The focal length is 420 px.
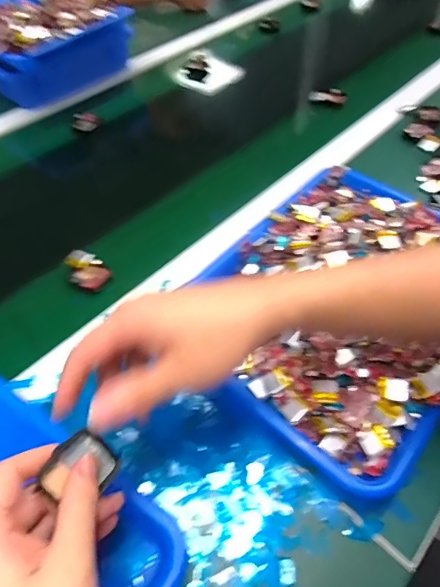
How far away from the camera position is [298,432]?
334 millimetres

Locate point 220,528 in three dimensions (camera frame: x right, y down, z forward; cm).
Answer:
(0.0, 17.7, 31.4)

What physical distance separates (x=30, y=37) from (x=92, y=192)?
29.1 cm

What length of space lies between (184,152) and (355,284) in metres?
1.546

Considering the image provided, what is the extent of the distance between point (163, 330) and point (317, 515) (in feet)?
0.643

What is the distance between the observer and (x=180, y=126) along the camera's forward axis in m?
1.590

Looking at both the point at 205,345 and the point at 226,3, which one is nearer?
the point at 205,345

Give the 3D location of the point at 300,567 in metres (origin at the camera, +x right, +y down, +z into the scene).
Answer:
(0.058, 0.198, 0.300)

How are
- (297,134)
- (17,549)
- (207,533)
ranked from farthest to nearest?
(297,134)
(207,533)
(17,549)

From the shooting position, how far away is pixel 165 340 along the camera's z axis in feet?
0.815

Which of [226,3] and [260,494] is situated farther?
[226,3]

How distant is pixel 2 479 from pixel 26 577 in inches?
1.98

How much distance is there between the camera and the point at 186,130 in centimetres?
161.8

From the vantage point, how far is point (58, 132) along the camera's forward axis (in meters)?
0.738

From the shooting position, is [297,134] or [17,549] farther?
[297,134]

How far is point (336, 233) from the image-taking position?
0.443 metres

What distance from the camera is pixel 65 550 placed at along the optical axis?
21.4 centimetres

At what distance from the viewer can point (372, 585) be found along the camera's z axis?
0.959 feet

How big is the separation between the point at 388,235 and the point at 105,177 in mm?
599

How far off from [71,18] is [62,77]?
0.088 metres

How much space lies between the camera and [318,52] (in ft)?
3.628

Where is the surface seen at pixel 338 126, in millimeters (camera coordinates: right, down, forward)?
(362, -510, 1268)

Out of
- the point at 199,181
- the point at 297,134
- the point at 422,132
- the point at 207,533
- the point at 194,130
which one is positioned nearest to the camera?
the point at 207,533
